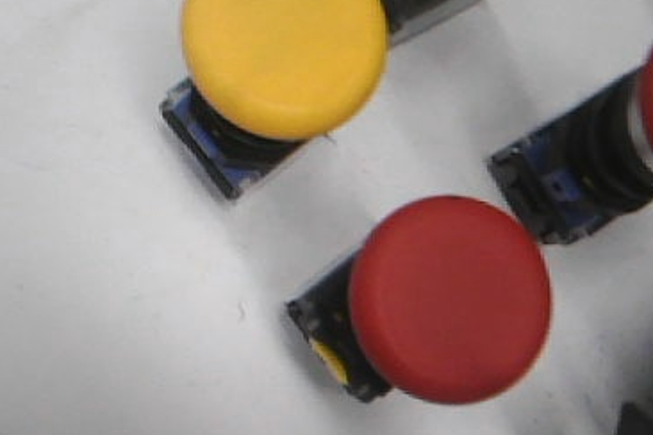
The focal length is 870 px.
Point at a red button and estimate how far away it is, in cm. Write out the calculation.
Position in the image: (448, 289)
Opposite edges: (450, 196), (450, 402)
Apparent size = 402 - 196 = 206 px
True size ~ 3.8 cm
Distance = focal length * true size / apparent size = 870 * 3.8 / 206 = 16.0 cm
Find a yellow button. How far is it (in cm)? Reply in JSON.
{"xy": [282, 16], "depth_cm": 15.6}
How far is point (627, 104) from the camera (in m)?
0.19
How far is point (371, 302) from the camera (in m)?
0.16
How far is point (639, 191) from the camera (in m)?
0.20
